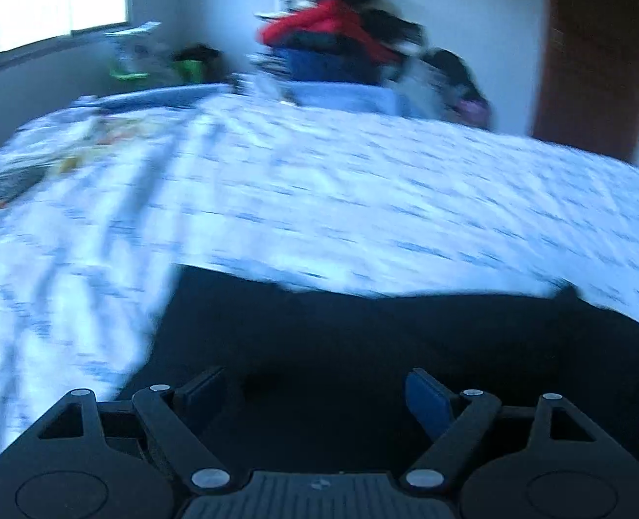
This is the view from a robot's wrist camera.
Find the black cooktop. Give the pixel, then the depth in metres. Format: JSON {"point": null, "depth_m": null}
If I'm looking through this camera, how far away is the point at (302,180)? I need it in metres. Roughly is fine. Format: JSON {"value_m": 0.4}
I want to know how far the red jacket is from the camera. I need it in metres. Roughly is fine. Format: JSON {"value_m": 1.8}
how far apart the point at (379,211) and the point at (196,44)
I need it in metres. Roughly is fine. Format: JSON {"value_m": 3.1}
